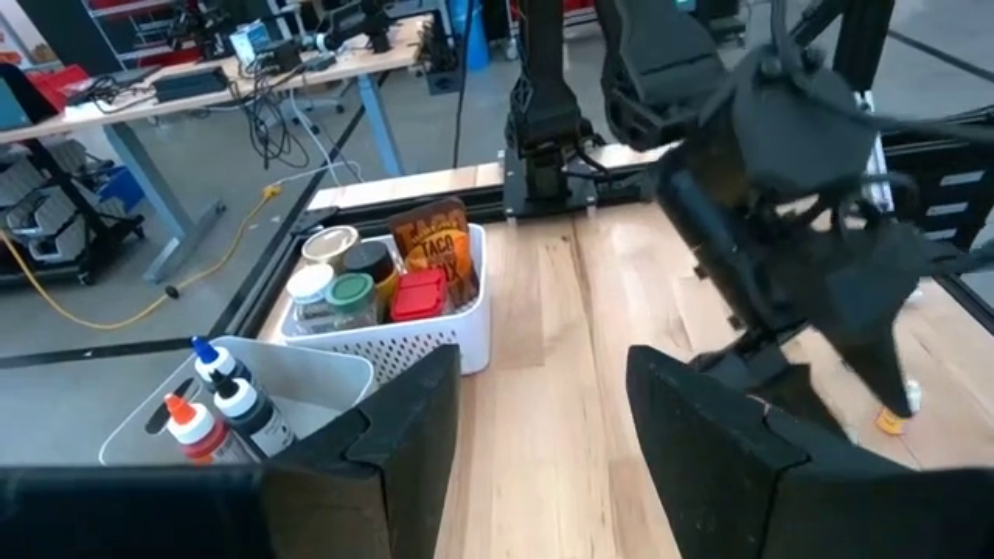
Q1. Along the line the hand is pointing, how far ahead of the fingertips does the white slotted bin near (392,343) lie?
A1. In the gripper's forward direction, the gap from the tips to the white slotted bin near (392,343) measures 31.0 cm.

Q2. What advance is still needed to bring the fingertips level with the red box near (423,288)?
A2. Depth-wise, along the approach, the red box near (423,288) lies in front of the fingers by 34.3 cm.

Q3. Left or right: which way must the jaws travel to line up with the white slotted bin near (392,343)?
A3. From the hand's current position, the white slotted bin near (392,343) is to the left.

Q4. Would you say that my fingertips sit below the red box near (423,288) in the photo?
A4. Yes.

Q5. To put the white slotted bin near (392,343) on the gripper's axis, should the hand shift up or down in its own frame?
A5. For pointing at the white slotted bin near (392,343), the required vertical shift in the end effector's frame is down.

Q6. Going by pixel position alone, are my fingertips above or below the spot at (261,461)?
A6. In the image, the fingertips are above the spot at (261,461).

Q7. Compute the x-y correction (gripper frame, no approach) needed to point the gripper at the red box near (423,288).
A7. In the end effector's frame, pointing the fingers straight at the red box near (423,288) calls for a shift of 8.4 cm left and 10.8 cm down.

